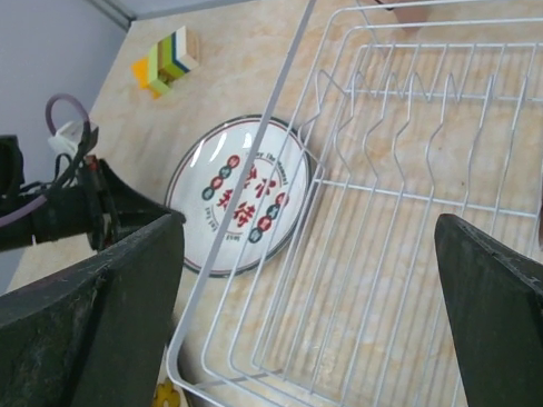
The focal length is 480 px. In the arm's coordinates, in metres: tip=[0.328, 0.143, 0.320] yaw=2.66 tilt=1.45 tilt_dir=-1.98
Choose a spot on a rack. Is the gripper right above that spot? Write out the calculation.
Rack: pixel (415, 101)
Spot straight below the gripper: (494, 366)
Error right in the image ≈ -0.032 m
Error up in the image ≈ 0.266 m
Image right, in the arm's axes = (cos(yaw), sin(yaw)) = (cos(2.66), sin(2.66)) = (-0.886, 0.463)
Image up, in the arm's axes = (-sin(yaw), cos(yaw)) = (-0.463, -0.886)
Move = error right × image right + error up × image up = -0.032 × (-0.886, 0.463) + 0.266 × (-0.463, -0.886) = (-0.095, -0.250) m
Target = tip + move = (0.328, 0.143) + (-0.095, -0.250) = (0.233, -0.107) m
Length of the move = √((-0.095)² + (-0.250)²) = 0.267 m
Lined up (within 0.02 m)? 0.267 ≥ 0.02, so no
